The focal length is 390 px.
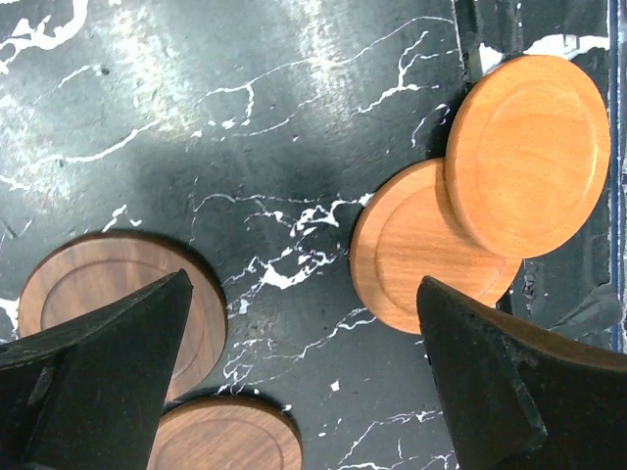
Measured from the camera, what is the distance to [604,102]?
0.180 metres

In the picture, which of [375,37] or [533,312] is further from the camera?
[533,312]

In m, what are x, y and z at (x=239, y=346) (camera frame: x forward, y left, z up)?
(0.192, 0.033, -0.054)

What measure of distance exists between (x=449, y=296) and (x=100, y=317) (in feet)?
0.328

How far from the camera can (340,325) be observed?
19.8cm

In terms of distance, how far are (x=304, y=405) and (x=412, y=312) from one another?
8.1cm

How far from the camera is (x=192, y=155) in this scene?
0.160 metres

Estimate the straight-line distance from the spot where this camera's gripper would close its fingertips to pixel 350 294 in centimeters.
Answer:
5.0

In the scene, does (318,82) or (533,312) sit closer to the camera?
(318,82)

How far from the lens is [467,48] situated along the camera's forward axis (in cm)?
16.5

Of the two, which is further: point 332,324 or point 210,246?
point 332,324

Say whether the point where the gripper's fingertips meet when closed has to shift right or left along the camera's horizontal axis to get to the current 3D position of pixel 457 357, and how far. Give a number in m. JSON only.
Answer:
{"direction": "right", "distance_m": 0.045}

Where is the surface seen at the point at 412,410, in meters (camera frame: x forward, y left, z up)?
(0.225, -0.063, -0.102)

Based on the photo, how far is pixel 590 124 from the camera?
6.74 inches

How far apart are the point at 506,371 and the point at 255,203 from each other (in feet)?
0.388

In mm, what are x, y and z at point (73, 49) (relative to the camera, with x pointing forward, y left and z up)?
(141, 86, 70)

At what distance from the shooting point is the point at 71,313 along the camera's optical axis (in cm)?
16.8

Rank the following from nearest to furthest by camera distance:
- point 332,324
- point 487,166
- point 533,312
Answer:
point 487,166 → point 332,324 → point 533,312

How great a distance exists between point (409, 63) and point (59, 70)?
0.452 feet

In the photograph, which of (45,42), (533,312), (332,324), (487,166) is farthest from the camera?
(533,312)

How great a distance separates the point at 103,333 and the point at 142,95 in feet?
0.329

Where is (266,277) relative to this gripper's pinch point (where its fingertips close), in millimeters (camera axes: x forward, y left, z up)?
(34, 17, 0)

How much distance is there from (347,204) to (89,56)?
0.118m

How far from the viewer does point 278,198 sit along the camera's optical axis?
171 millimetres

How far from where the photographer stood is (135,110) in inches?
5.94

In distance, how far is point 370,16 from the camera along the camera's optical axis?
15.3cm

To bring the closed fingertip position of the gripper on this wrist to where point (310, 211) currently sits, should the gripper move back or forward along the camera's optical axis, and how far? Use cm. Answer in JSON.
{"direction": "forward", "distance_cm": 2.6}
